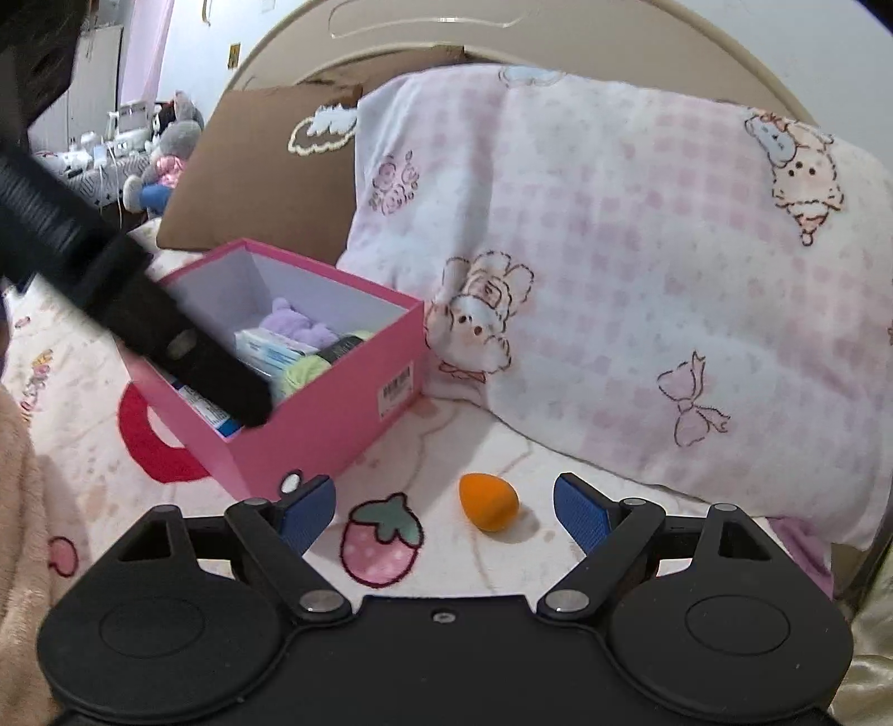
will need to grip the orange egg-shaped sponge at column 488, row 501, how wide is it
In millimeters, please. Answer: 44 mm
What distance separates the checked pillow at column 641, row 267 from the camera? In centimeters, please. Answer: 31.8 cm
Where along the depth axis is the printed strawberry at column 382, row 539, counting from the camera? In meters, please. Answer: 0.289 m
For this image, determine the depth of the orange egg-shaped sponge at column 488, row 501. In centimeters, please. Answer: 28.8 cm
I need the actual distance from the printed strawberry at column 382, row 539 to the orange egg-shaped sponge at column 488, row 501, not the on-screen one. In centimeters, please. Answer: 8.3 cm
